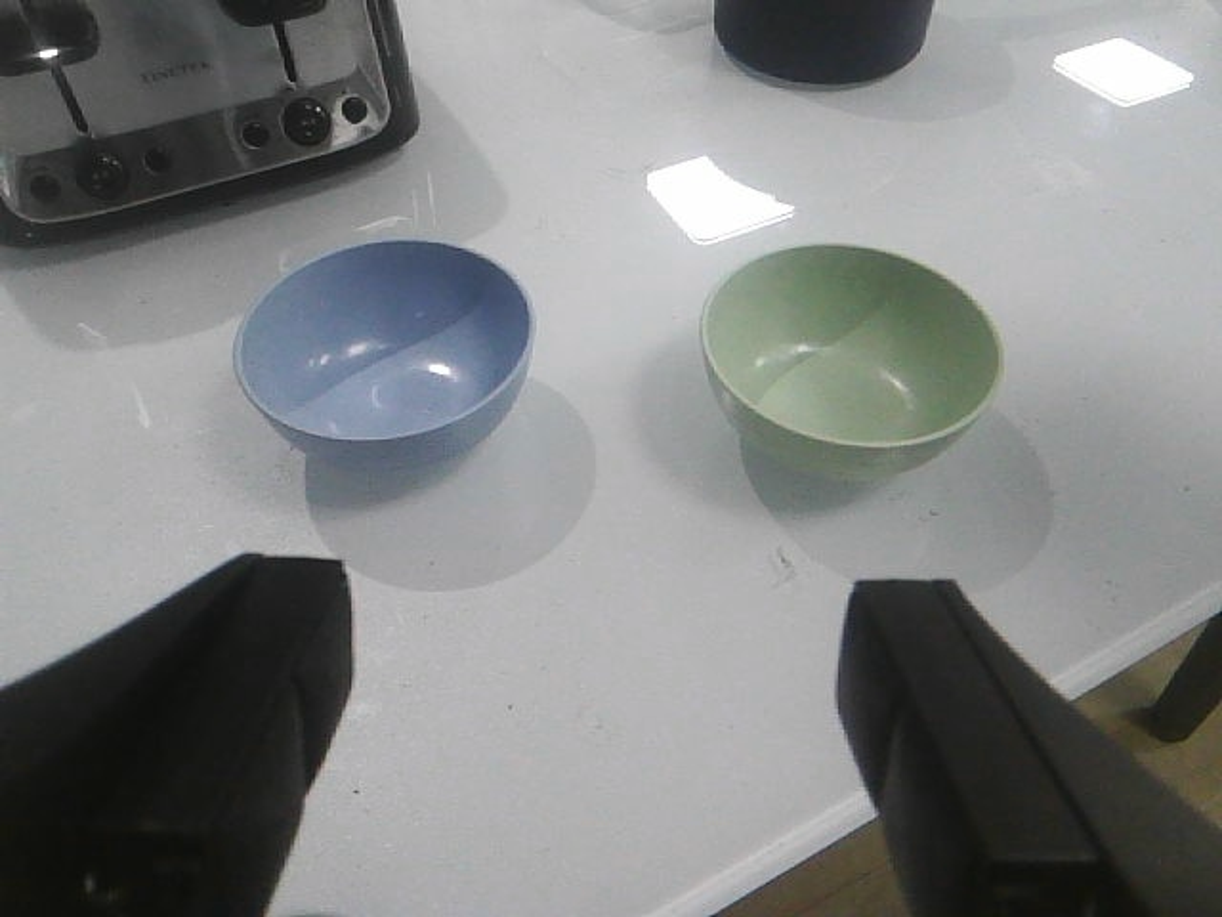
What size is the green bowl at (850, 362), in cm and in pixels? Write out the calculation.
Actual size ≈ 12.9 cm
Opposite edges: (701, 331), (993, 393)
Apparent size = √((993 − 701)² + (393 − 331)²) = 299 px
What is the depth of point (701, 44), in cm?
72.9
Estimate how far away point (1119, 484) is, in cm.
44.1
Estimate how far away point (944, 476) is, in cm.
44.4
